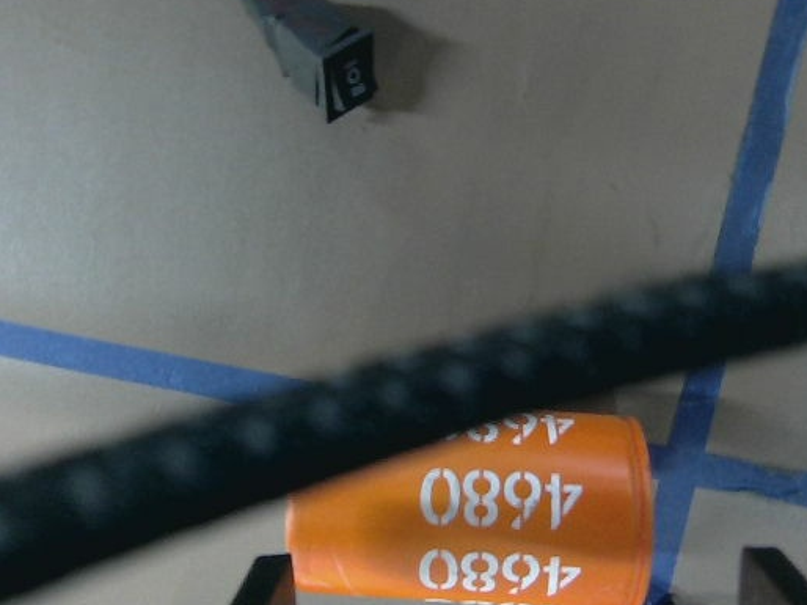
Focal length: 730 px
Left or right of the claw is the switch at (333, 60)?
left

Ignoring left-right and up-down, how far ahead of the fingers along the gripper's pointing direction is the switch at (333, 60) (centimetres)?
1.9 centimeters

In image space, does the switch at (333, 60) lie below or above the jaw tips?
above

